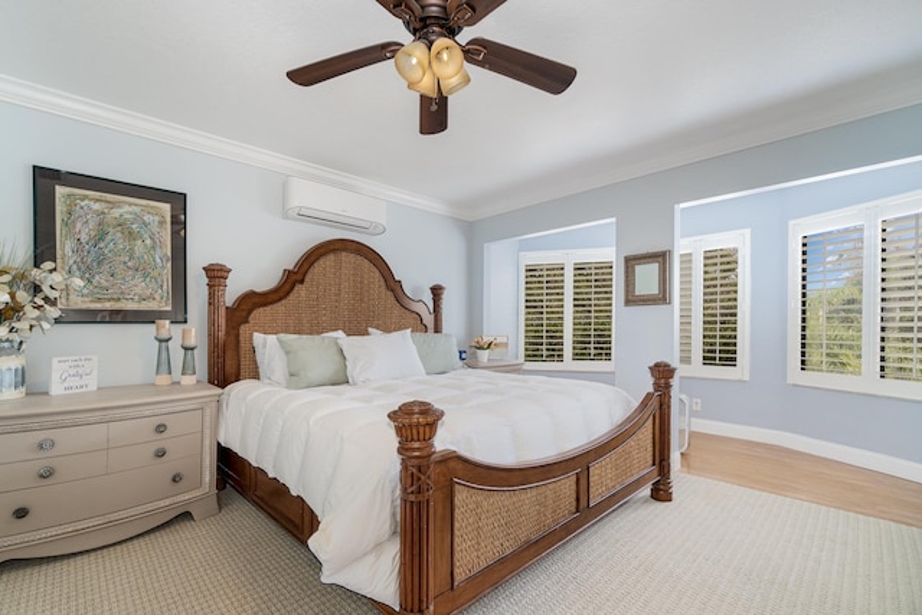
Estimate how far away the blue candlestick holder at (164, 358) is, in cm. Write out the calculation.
Opposite edges: (162, 338), (163, 385)
Real size ~ 30.1 cm
Size in pixels = sqrt((163 - 162)**2 + (385 - 338)**2) = 47 px
Focal length ~ 410 px
Distance = focal length * real size / size in pixels = 410 * 30.1 / 47 = 262.6 cm
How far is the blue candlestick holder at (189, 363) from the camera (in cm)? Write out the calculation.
Opposite edges: (188, 346), (188, 384)
Real size ~ 25.2 cm
Size in pixels = 384 - 346 = 38 px
Distance = focal length * real size / size in pixels = 410 * 25.2 / 38 = 271.9 cm
